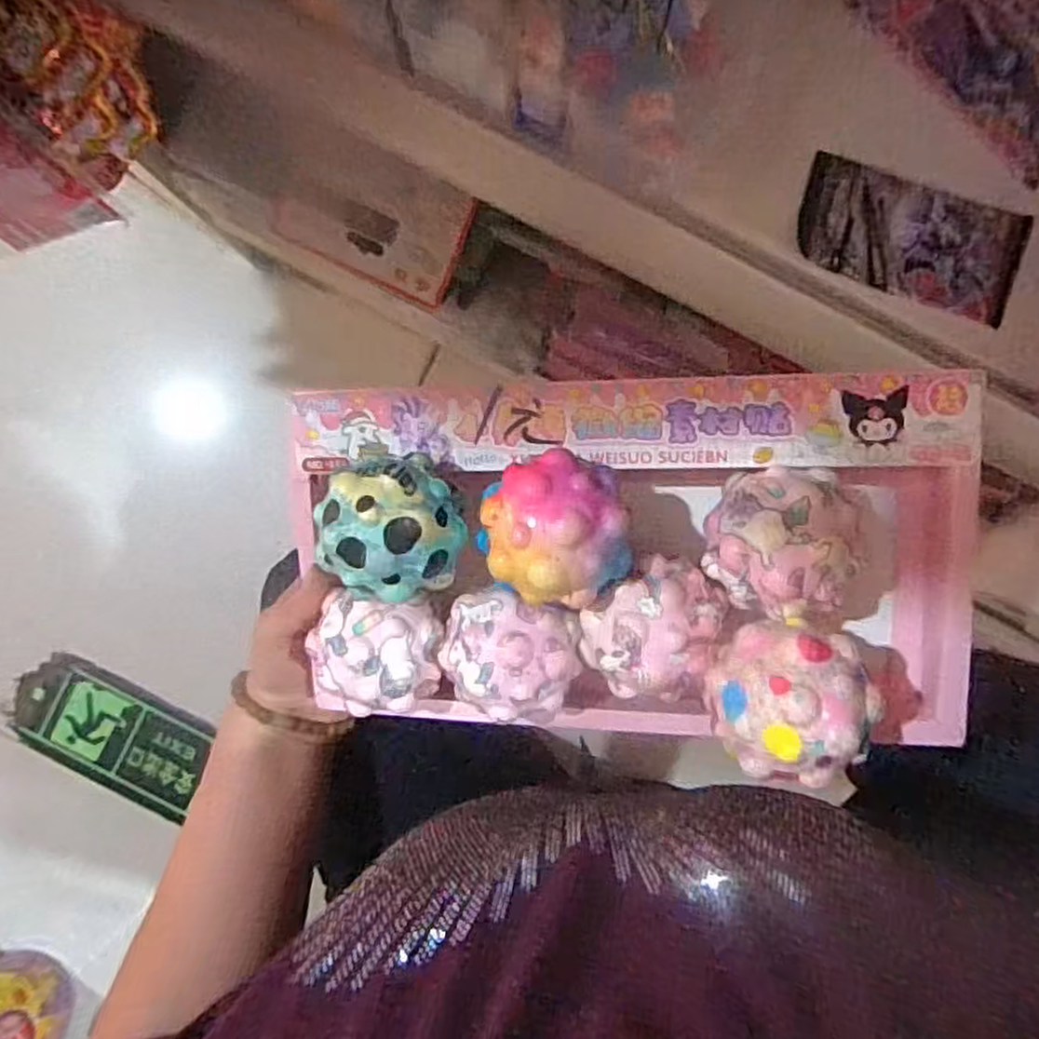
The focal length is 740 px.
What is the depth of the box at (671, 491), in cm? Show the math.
Edge pixels: (295, 542), (975, 542)
Physical span ≈ 29.4 cm
Span in the image = 975 − 295 = 680 px
Distance from the camera = focal length × physical span ÷ span in the image = 740 × 29.4 ÷ 680 = 32.0 cm
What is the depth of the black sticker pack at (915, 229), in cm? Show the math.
Edge pixels: (799, 205), (1016, 274)
Physical span ≈ 12.3 cm
Span in the image = √((1016 − 799)² + (274 − 205)²) = 228 px
Distance from the camera = focal length × physical span ÷ span in the image = 740 × 12.3 ÷ 228 = 39.9 cm
